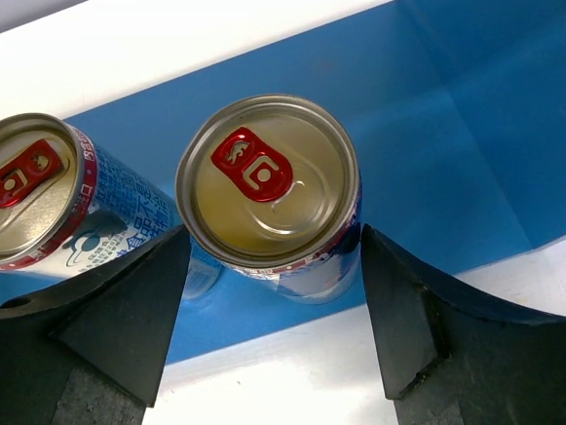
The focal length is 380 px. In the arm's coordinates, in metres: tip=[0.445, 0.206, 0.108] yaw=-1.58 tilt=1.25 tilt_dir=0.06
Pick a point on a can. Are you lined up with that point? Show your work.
Can: pixel (270, 185)
Spot straight below the gripper: (274, 236)
Error right in the picture ≈ 0.013 m
Error up in the picture ≈ -0.001 m
Picture right, in the arm's axes = (cos(yaw), sin(yaw)) = (cos(-1.58), sin(-1.58)) = (-0.009, -1.000)
Picture up, in the arm's axes = (-sin(yaw), cos(yaw)) = (1.000, -0.009)
Move = error right * picture right + error up * picture up = 0.013 * (-0.009, -1.000) + (-0.001) * (1.000, -0.009) = (-0.001, -0.013) m
New position = tip + move = (0.445, 0.206) + (-0.001, -0.013) = (0.444, 0.193) m
Distance to move = sqrt((-0.001)^2 + (-0.013)^2) = 0.013 m
Lined up (within 0.02 m)? 0.013 < 0.02, so yes
